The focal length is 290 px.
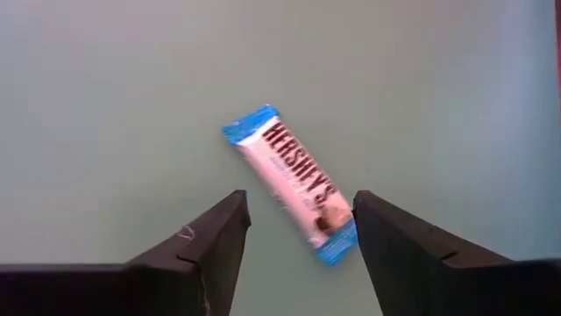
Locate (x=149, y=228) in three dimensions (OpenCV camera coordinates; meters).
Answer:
(-0.080, 0.043, 0.175)

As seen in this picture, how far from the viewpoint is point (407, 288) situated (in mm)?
72

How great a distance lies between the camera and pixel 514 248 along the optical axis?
19.3cm

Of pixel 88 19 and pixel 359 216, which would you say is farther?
pixel 88 19

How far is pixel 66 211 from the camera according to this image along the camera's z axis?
0.556 feet

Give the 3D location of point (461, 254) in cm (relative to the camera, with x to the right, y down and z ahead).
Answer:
(4.0, 2.1, 6.2)

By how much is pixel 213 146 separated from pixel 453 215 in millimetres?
168

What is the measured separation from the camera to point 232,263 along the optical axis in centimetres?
8.3

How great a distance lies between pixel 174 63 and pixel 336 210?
141 mm

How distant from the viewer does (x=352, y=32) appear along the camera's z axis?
20.4 cm

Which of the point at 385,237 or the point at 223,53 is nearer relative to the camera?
the point at 385,237

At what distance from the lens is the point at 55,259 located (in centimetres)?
16.3

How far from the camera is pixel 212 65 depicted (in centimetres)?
19.1

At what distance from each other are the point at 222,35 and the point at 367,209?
15.8cm

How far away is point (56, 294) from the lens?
0.111 feet

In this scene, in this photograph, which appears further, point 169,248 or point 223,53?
point 223,53
